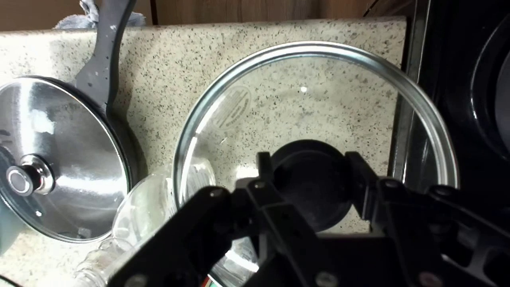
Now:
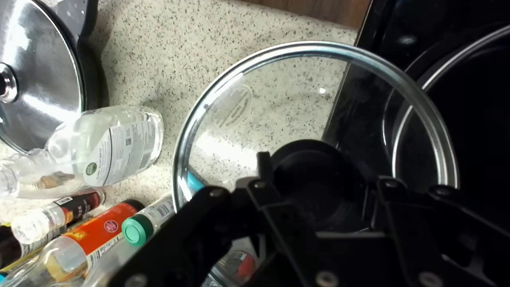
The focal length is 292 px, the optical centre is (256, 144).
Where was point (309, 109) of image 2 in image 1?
[372, 112]
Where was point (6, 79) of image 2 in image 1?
[39, 170]
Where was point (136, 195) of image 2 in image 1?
hidden
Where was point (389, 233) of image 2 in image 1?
on the gripper
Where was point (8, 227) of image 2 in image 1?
out of view
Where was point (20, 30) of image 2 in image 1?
[40, 115]
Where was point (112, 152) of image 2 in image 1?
hidden
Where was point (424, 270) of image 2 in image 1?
on the gripper
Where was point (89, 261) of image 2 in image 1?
out of view
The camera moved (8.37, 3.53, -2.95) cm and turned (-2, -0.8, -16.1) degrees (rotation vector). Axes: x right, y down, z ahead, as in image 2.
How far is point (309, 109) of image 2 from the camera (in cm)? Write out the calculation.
In image 1: (372, 112)
Lens distortion: small
Corrected for the turn = (372, 112) rotated by (2, 0.8, 16.1) degrees = (383, 136)
Disparity in x = 383 - 309 = 74 px
Pixels from centre = 383 - 256 = 127 px
Depth = (focal length * move right - pixels from centre * move ahead) / disparity = (292 * 8.37 - 127 * (-2.95)) / 74 = (2444.04 - (-374.65)) / 74 = 2818.69 / 74 = 38.1 cm
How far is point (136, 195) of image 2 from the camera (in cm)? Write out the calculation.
In image 1: hidden, so can't triangulate
Depth ≈ 53.5 cm
